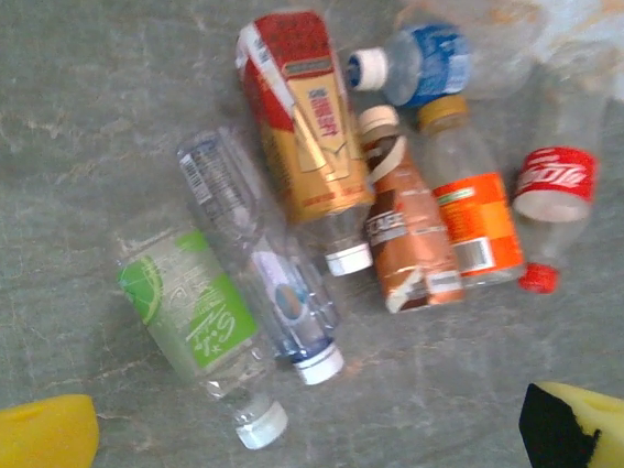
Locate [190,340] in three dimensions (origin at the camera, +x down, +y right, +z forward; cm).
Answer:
(6.0, -6.8, 24.1)

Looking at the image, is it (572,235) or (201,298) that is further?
(572,235)

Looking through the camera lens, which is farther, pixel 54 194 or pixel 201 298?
pixel 54 194

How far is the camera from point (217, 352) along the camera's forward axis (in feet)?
0.807

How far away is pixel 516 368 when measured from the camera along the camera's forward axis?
40.0 centimetres

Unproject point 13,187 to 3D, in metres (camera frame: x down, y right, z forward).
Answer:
(-0.030, -0.191, 0.271)

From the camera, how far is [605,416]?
0.238ft

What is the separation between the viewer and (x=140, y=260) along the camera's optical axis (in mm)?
239

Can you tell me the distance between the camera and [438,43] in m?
0.341

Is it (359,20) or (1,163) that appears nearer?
(1,163)

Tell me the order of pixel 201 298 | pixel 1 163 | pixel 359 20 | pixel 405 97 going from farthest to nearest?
pixel 359 20
pixel 405 97
pixel 1 163
pixel 201 298

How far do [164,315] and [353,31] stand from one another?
29.7cm

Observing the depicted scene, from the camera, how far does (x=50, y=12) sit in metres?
0.296

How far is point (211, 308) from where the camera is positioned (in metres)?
0.249

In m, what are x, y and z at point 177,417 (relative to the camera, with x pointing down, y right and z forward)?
(0.124, -0.091, 0.286)

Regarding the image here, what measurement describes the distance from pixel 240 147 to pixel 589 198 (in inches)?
12.08

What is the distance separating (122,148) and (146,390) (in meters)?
0.167

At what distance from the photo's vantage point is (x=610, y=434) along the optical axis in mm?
67

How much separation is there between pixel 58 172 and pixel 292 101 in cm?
16.1

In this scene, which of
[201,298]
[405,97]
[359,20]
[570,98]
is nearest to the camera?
[201,298]

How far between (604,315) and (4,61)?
57.3 centimetres

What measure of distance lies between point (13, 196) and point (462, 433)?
0.386 metres

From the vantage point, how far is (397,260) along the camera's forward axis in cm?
31.1
